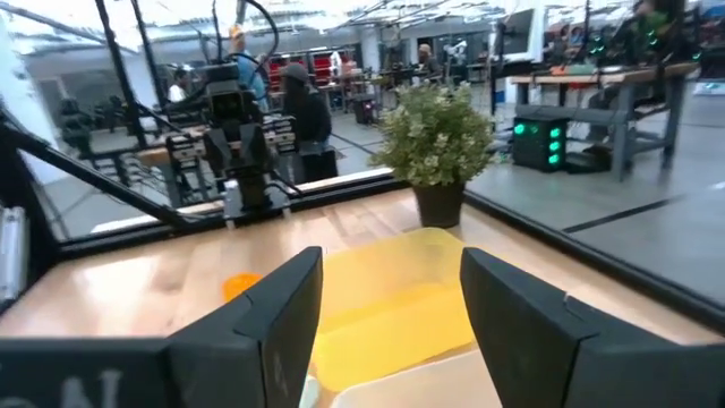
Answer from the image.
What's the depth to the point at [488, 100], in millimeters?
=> 4474 mm.
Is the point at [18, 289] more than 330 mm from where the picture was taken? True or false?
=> True.
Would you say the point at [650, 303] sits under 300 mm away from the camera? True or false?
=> False.
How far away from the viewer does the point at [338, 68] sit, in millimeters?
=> 4893 mm.
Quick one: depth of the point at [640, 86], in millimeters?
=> 3161 mm.
